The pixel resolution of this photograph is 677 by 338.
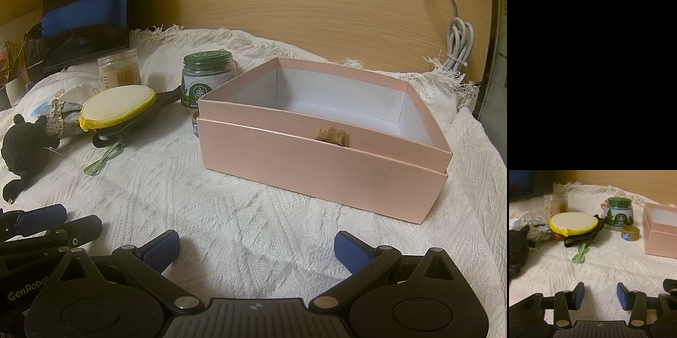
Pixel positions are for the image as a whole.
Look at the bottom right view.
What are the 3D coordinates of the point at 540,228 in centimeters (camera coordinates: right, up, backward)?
(-11.8, 5.6, -26.0)

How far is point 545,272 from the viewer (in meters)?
0.200

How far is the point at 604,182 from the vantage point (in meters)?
0.450

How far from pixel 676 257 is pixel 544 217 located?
0.413 metres

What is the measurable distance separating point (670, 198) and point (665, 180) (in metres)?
0.071

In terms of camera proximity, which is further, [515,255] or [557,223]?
[557,223]

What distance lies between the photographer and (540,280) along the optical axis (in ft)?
0.608

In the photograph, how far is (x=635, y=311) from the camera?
71mm

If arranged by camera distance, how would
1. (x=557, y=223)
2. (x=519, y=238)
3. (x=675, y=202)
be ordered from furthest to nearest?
(x=675, y=202) > (x=557, y=223) > (x=519, y=238)

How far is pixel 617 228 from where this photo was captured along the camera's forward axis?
0.318m

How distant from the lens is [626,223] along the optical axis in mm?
311

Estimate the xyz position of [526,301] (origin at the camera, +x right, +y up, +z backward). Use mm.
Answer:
(-49, -34, -79)

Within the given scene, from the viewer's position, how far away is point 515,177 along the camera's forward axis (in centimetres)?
43.2

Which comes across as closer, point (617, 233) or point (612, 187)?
point (617, 233)

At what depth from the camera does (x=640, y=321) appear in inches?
2.36

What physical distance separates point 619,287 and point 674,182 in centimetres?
45.4

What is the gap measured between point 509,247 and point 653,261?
0.836 feet
